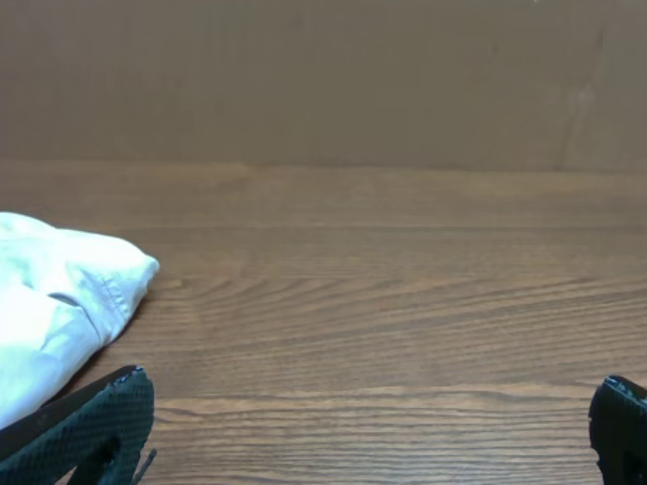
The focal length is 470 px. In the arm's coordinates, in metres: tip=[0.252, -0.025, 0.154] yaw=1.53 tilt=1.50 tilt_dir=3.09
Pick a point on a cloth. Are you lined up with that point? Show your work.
Cloth: at (33, 287)
Spot straight below the gripper: below the image
Error right in the image: about -0.194 m
Error up in the image: about 0.154 m
Image right, in the arm's axes = (cos(yaw), sin(yaw)) = (cos(1.53), sin(1.53)) = (0.041, 0.999)
Image up, in the arm's axes = (-sin(yaw), cos(yaw)) = (-0.999, 0.041)
Move = error right * image right + error up * image up = -0.194 * (0.041, 0.999) + 0.154 * (-0.999, 0.041) = (-0.162, -0.187) m
New position = tip + move = (0.252, -0.025) + (-0.162, -0.187) = (0.090, -0.212) m
Distance to move = sqrt((-0.162)^2 + (-0.187)^2) = 0.247 m
Lined up (within 0.02 m)? 0.247 >= 0.02, so no
